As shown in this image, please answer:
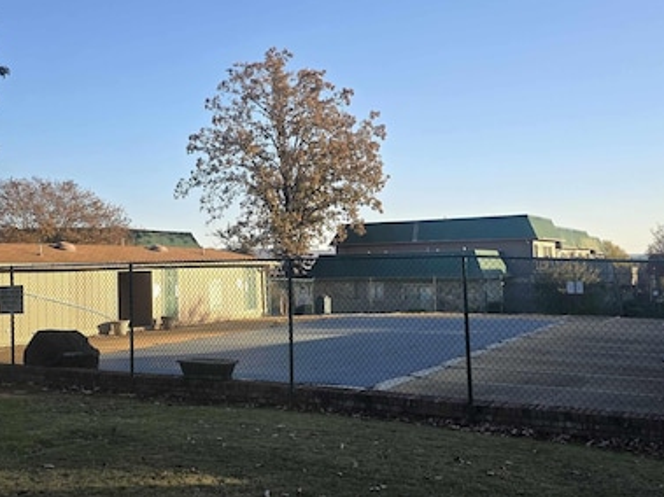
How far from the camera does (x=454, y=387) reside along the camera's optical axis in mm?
12004

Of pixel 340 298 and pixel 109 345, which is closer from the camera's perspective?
pixel 109 345

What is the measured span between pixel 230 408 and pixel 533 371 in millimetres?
7891

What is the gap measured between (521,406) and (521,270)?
38.1 m

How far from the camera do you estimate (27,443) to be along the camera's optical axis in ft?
21.4

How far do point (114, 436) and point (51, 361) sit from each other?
6224 millimetres

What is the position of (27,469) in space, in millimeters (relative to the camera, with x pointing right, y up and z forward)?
(-2429, -1764, 5578)

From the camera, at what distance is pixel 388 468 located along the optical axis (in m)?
5.99

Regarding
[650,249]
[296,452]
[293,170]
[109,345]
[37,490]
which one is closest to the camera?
[37,490]

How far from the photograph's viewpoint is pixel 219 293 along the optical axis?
108 feet

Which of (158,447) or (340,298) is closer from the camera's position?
(158,447)

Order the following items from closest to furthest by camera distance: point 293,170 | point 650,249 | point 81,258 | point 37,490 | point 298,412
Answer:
point 37,490 → point 298,412 → point 81,258 → point 293,170 → point 650,249

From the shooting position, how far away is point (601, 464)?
650 cm

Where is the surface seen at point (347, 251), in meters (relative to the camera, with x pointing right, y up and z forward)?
(1.25, -0.21, 58.73)

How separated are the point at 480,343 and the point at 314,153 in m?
20.4

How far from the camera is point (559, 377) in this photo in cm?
1405

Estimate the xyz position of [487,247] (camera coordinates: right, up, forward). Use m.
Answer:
(11.66, 0.08, 54.20)

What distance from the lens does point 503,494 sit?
17.6 feet

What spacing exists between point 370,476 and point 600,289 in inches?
1090

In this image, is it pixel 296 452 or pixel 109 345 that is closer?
pixel 296 452

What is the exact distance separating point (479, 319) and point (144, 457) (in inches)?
1102

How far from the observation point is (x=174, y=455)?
6115 mm

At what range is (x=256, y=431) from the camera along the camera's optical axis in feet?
24.2
